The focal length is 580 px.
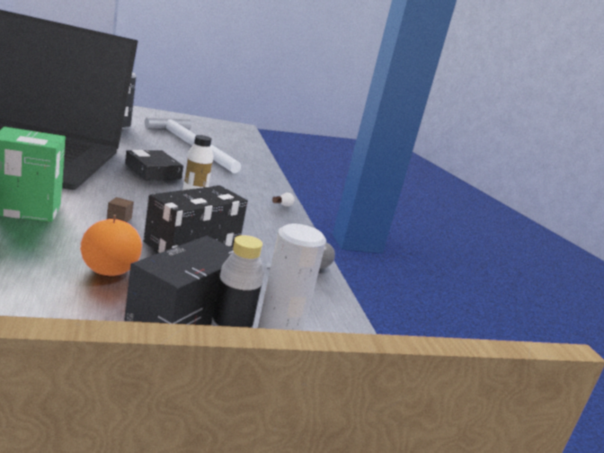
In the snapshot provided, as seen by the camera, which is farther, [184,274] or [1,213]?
[1,213]

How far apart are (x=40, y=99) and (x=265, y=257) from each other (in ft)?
1.973

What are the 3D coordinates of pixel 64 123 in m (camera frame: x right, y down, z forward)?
(-0.463, -0.200, 1.141)

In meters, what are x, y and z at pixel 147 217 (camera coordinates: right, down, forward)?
(-0.214, -0.013, 0.809)

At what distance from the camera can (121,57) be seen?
3.739 ft

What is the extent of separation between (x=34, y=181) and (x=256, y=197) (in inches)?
16.07

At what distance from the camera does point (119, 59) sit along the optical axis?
1140 mm

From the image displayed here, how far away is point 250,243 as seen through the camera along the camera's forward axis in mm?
625

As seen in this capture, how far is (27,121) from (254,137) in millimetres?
554

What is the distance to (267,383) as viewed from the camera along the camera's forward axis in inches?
13.33

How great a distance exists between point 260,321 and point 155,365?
350 mm

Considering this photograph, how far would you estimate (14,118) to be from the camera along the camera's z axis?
1.133m

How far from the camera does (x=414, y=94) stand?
2.462 meters

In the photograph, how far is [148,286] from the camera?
2.002 ft

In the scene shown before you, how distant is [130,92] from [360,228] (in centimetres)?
156.0

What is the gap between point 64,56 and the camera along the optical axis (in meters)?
1.132

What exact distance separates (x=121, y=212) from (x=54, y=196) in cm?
9.4

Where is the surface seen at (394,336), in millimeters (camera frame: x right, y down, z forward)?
(59, 70, 369)

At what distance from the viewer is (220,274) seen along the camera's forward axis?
64.0 cm
